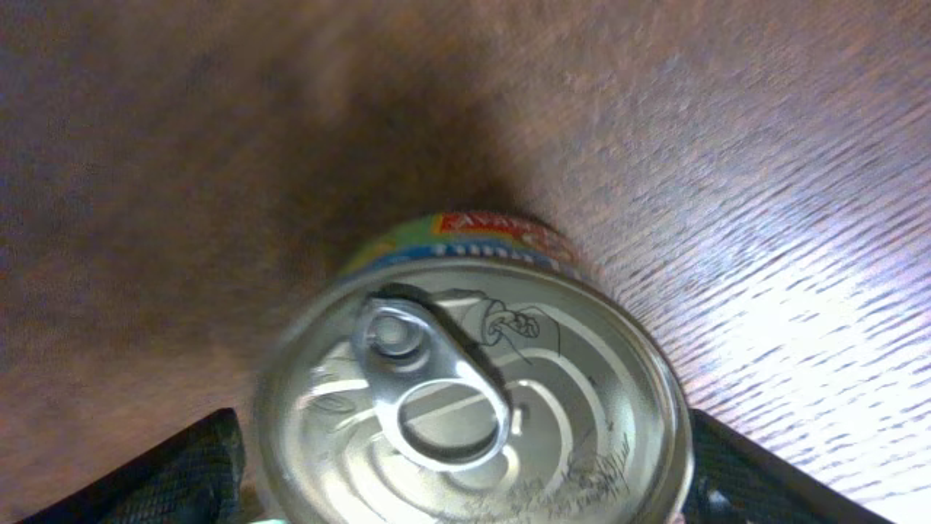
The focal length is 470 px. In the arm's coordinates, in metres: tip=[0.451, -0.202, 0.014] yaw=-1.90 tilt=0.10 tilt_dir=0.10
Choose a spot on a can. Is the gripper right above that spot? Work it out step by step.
Can: pixel (466, 363)
Going straight down, the gripper lands at: (460, 434)
Gap right in the image ≈ 0.001 m
Gap up in the image ≈ 0.024 m
Image right, in the arm's axes = (cos(yaw), sin(yaw)) = (cos(-1.90), sin(-1.90)) = (-0.323, -0.946)
Image up, in the arm's axes = (-sin(yaw), cos(yaw)) = (0.946, -0.323)
Move = gap right · image right + gap up · image up = 0.001 · (-0.323, -0.946) + 0.024 · (0.946, -0.323) = (0.022, -0.009) m
Target = tip + move = (0.451, -0.202) + (0.022, -0.009) = (0.473, -0.211) m
Distance to move = √(0.022² + (-0.009)²) = 0.024 m
Lined up (within 0.02 m)? 0.024 ≥ 0.02, so no
